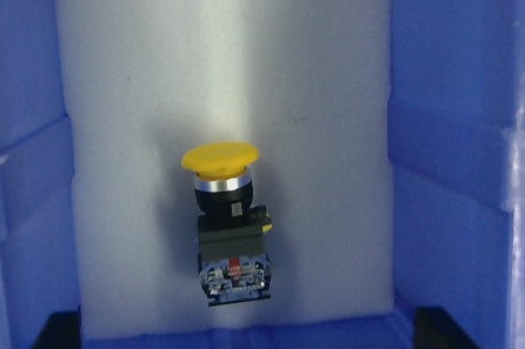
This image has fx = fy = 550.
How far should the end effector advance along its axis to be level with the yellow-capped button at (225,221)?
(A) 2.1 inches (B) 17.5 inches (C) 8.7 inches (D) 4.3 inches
D
